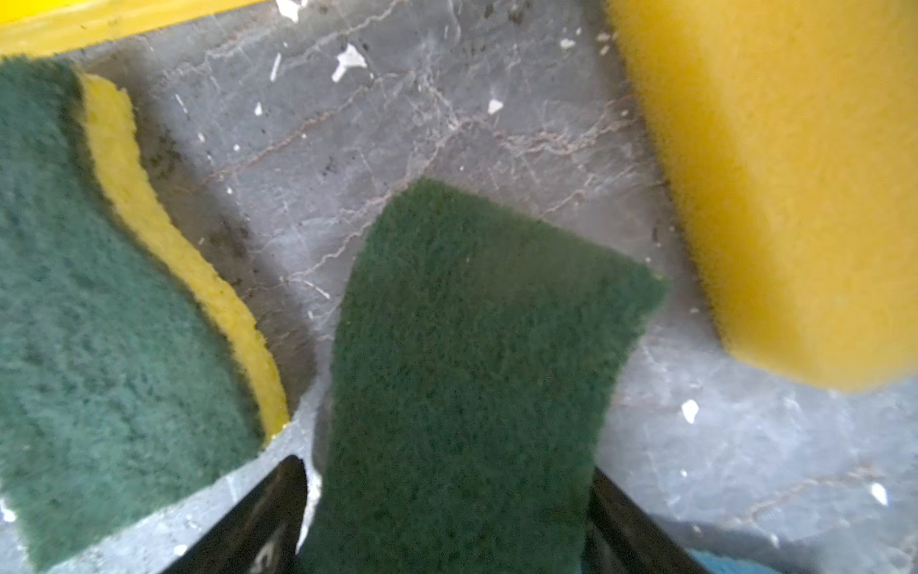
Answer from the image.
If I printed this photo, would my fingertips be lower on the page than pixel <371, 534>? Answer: no
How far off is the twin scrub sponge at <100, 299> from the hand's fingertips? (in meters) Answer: 0.098 metres
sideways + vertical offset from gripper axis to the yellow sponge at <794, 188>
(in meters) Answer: right: 0.076 metres, up: 0.075 metres
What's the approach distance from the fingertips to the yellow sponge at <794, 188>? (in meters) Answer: 0.009 metres
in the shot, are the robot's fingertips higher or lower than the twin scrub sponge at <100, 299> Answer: lower
